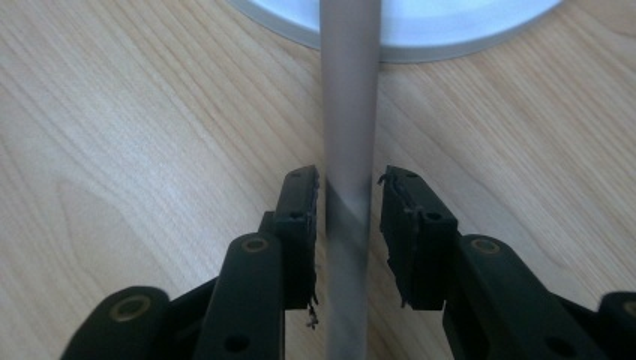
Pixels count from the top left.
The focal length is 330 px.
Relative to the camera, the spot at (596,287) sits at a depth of 127 mm.
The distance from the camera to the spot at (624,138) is 133 mm.
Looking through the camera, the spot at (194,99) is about 127 mm away.
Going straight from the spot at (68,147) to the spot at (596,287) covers 212 mm.
